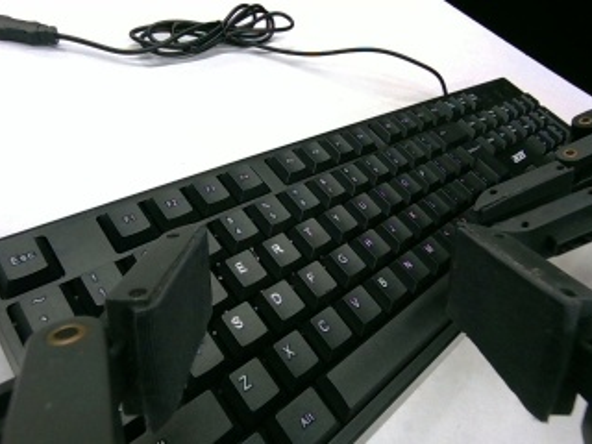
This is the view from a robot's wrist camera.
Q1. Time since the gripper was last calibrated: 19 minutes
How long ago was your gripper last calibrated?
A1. My gripper was last calibrated 19 minutes ago.

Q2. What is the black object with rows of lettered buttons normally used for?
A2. Typing on a computer

Q3. The letter keys at (311, 280) are how far from the spot at (224, 337), in centimetres? Number only.
A3. 4.3

Q4. Can you tell if the letter keys at (311, 280) is closer to the camera than the spot at (485, 176)?
A4. Yes

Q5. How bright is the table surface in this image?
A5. Very bright, nearly washed out

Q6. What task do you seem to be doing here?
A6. I seem to be reaching toward a keyboard, perhaps to press a key or move it.

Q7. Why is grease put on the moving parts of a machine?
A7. Grease reduces friction and wear between the moving parts.

